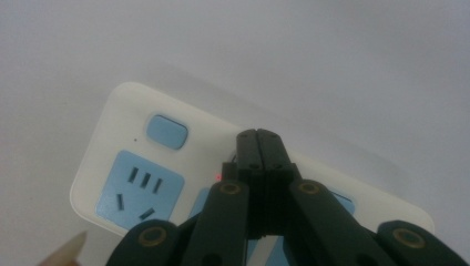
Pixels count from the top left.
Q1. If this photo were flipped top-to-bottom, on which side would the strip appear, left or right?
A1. Left

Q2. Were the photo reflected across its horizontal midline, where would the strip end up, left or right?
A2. Left

